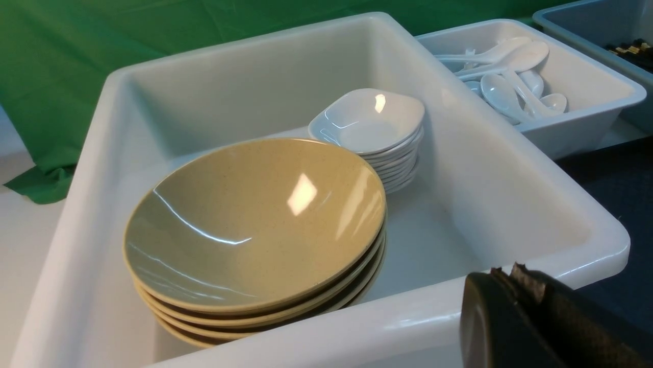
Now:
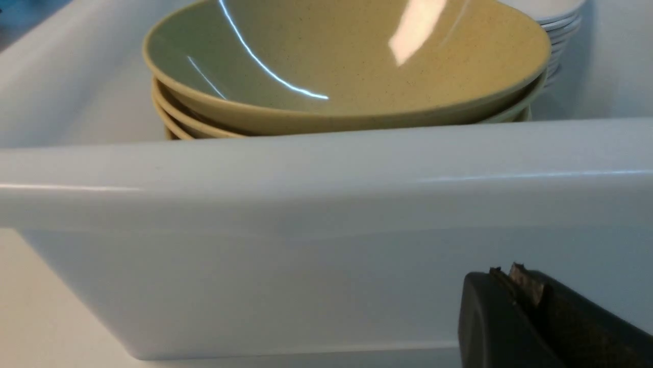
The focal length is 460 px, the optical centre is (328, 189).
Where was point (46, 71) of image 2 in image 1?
[62, 305]
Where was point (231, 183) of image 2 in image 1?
out of view
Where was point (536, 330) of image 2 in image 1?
on the gripper
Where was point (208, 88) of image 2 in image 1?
[165, 263]
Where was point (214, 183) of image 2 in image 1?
out of view
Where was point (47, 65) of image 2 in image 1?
[61, 300]
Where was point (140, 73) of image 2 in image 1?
[112, 261]
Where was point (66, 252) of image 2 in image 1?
out of view
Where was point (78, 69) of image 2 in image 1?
[78, 290]
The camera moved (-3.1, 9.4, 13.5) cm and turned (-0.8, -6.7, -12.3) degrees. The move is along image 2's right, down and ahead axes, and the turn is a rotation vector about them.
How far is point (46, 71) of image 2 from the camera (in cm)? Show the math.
In image 1: (62, 305)
Lens distortion: small
With the camera's turn undone = (62, 305) rotated by (0.8, 6.7, 12.3) degrees = (113, 242)
Shift in y = 242 − 71 = 171 px
Pixels from centre = 242 − 189 = 53 px
Depth = (focal length × move down − pixels from centre × move ahead) / shift = (460 × 9.4 − 53 × 13.5) / 171 = (4324 − 715.5) / 171 = 3608.5 / 171 = 21.1 cm
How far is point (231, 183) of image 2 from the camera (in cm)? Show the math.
In image 1: out of view, so can't triangulate
Depth by eye ≈ 13.1 cm
